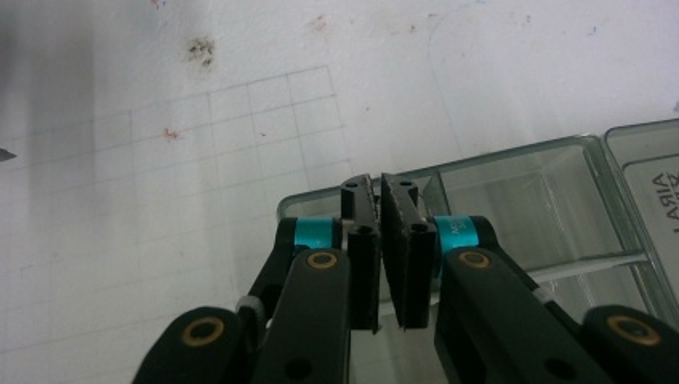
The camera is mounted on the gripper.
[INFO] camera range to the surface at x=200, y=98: 202 millimeters
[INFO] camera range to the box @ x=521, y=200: 171 millimeters
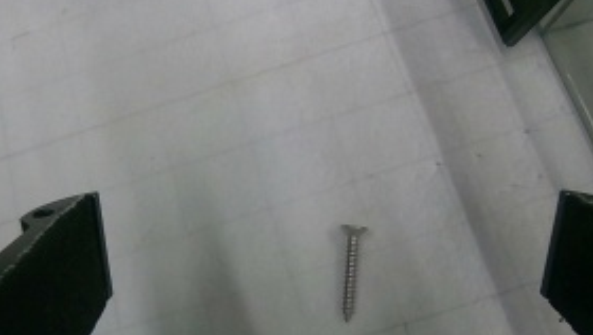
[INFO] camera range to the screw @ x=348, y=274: 120 millimeters
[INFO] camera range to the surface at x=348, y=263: 121 millimeters
